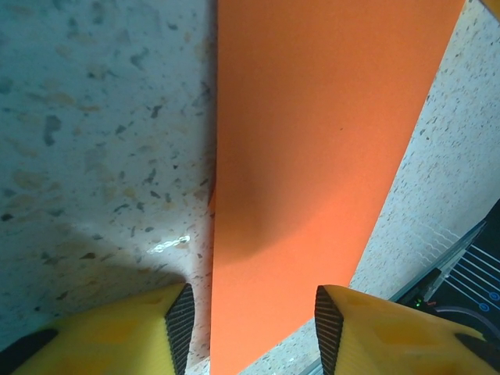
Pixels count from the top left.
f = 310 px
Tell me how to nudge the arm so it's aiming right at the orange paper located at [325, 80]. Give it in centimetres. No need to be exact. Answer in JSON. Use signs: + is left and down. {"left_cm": -2, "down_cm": -6}
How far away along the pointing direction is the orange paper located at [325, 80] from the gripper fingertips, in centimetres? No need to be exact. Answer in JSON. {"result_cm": 2}
